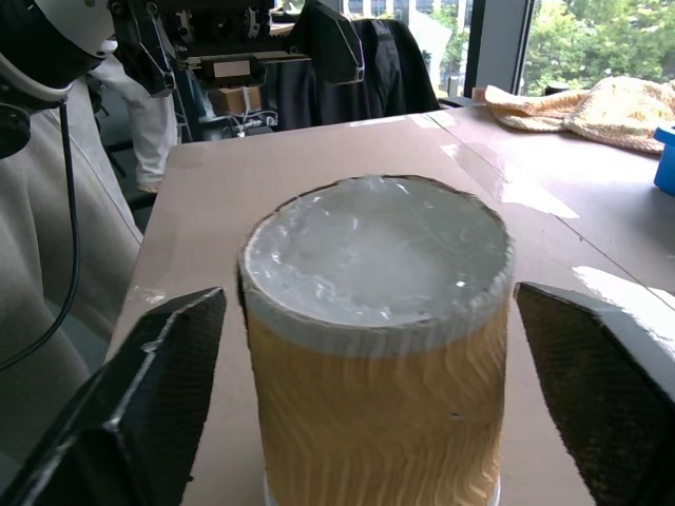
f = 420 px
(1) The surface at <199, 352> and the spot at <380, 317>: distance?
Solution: 0.037 meters
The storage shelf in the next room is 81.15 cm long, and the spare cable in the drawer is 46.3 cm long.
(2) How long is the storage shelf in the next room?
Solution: The storage shelf in the next room is 81.15 cm long.
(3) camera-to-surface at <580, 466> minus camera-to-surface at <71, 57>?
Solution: -0.199 meters
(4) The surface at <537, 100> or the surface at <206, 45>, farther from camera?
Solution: the surface at <537, 100>
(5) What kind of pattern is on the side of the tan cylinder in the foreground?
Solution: It has a pattern of wavy ridges.
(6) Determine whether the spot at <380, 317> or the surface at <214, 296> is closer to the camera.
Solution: the spot at <380, 317>
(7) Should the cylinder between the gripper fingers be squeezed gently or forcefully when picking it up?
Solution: Gently
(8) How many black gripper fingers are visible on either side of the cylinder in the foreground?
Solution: Two fingers
